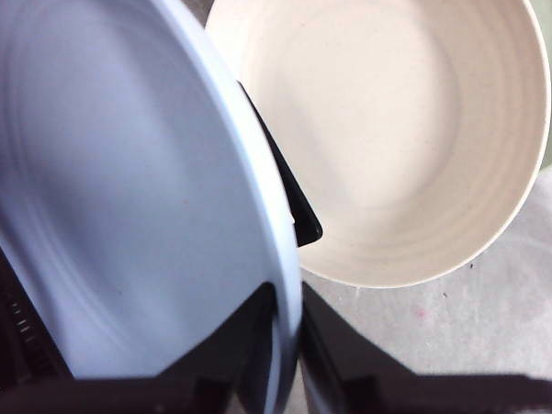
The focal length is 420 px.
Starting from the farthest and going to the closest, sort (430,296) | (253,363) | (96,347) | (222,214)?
1. (430,296)
2. (96,347)
3. (222,214)
4. (253,363)

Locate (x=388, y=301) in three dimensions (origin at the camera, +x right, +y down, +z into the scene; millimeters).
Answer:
(95, 80, 350)

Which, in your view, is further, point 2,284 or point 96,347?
point 96,347

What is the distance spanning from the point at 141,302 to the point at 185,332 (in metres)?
0.027

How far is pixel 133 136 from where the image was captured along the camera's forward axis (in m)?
0.157

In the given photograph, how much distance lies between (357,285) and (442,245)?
0.189 ft

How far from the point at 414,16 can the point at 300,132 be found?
0.087 meters

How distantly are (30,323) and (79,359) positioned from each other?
0.139 feet

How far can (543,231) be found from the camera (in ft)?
1.578

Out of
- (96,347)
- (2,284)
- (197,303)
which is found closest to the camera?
(197,303)

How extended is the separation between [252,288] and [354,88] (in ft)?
0.433

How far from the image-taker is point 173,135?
0.146 meters

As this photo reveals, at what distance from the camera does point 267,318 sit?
0.112 m

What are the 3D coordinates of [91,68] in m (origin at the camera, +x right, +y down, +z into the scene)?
(-0.068, -0.051, 0.157)

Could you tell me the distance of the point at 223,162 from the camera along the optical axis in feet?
0.441

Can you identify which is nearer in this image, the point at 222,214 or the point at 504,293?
the point at 222,214

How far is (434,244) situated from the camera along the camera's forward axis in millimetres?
204

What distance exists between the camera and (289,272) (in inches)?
4.47

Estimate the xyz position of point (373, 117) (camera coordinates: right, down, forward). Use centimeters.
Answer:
(5.1, -4.7, 22.0)

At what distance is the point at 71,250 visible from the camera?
0.688ft

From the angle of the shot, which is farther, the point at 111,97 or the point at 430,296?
the point at 430,296

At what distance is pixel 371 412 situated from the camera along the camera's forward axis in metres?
0.058

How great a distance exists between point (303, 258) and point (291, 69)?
0.115m
